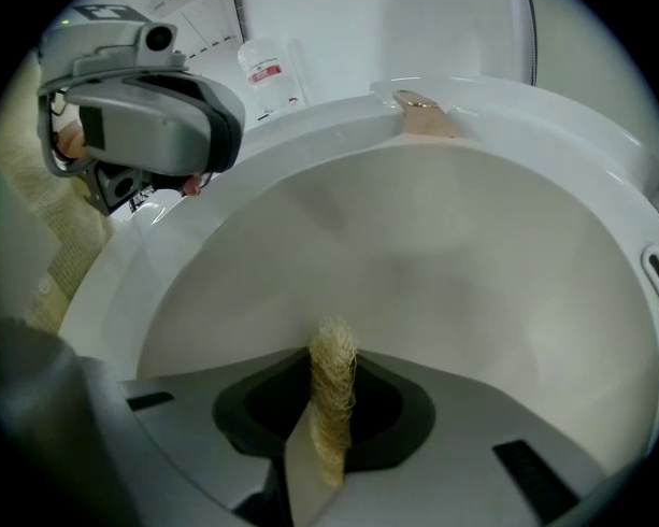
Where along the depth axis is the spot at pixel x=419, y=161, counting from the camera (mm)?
91
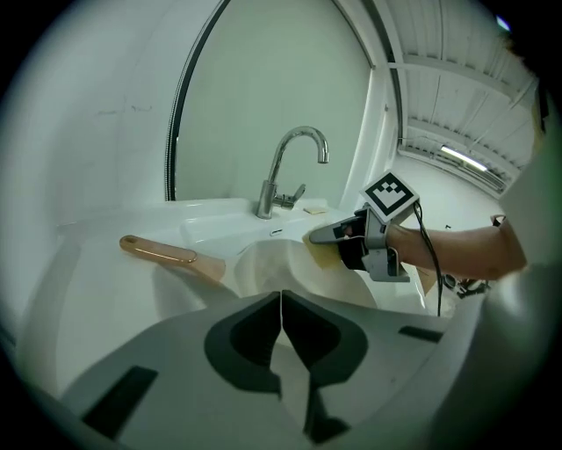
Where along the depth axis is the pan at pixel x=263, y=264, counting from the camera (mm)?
333
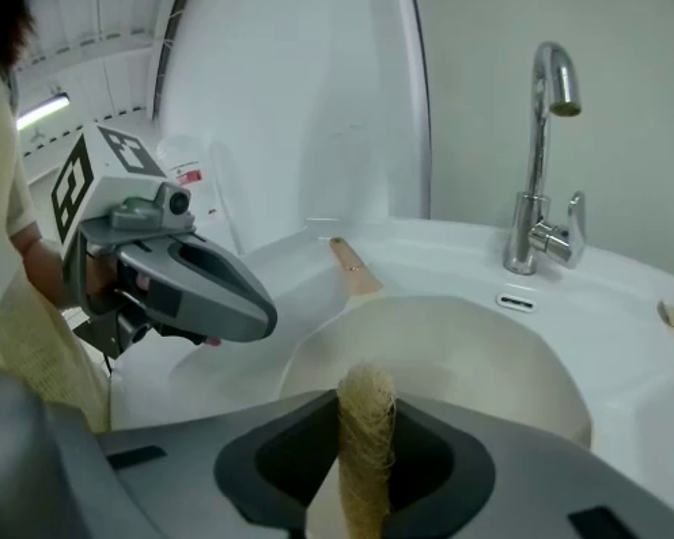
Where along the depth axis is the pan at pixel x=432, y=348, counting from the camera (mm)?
267
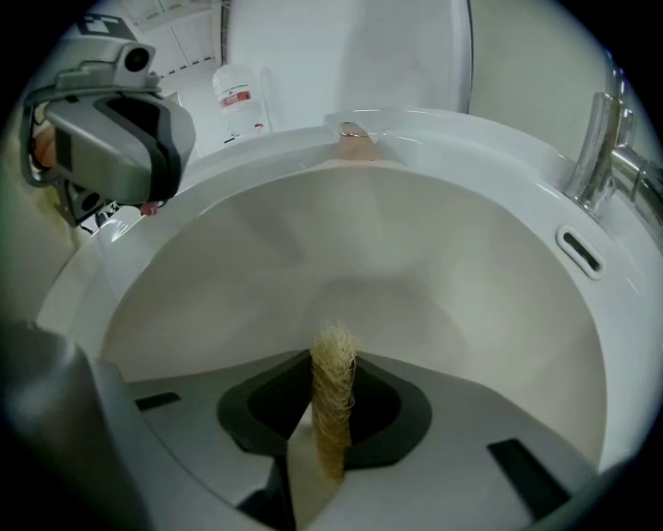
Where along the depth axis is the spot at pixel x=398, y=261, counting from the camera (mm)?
147
